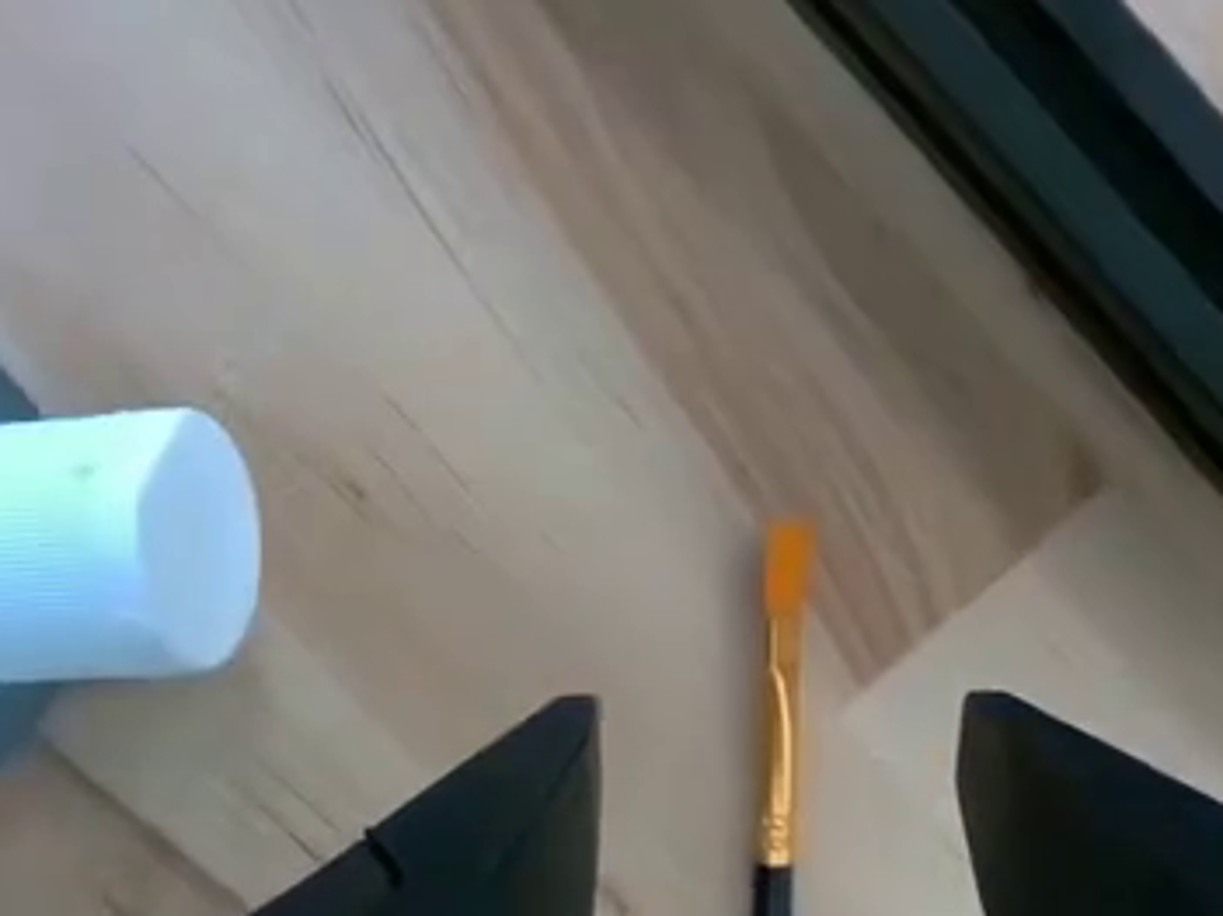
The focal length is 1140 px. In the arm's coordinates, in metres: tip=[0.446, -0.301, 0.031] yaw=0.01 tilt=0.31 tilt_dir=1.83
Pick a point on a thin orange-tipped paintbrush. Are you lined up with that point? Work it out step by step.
Thin orange-tipped paintbrush: pixel (785, 534)
Going straight down, the gripper lands at: (804, 693)
Error right in the image ≈ -0.003 m
Error up in the image ≈ 0.020 m
Image right, in the arm's axes = (cos(yaw), sin(yaw)) = (cos(0.01), sin(0.01)) = (1.000, 0.010)
Image up, in the arm's axes = (-sin(yaw), cos(yaw)) = (-0.010, 1.000)
Move = error right × image right + error up × image up = -0.003 × (1.000, 0.010) + 0.020 × (-0.010, 1.000) = (-0.003, 0.020) m
Target = tip + move = (0.446, -0.301) + (-0.003, 0.020) = (0.443, -0.281) m
Length of the move = √((-0.003)² + 0.020²) = 0.02022 m
Lined up (within 0.02 m)? 0.02022 ≥ 0.02, so no
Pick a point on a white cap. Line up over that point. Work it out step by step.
White cap: pixel (88, 534)
Going straight down, the gripper lands at: (804, 693)
Error right in the image ≈ -0.069 m
Error up in the image ≈ 0.021 m
Image right, in the arm's axes = (cos(yaw), sin(yaw)) = (cos(0.01), sin(0.01)) = (1.000, 0.010)
Image up, in the arm's axes = (-sin(yaw), cos(yaw)) = (-0.010, 1.000)
Move = error right × image right + error up × image up = -0.069 × (1.000, 0.010) + 0.021 × (-0.010, 1.000) = (-0.069, 0.020) m
Target = tip + move = (0.446, -0.301) + (-0.069, 0.020) = (0.377, -0.281) m
Length of the move = √((-0.069)² + 0.020²) = 0.072 m
Already lined up (within 0.02 m)? 0.072 ≥ 0.02, so no
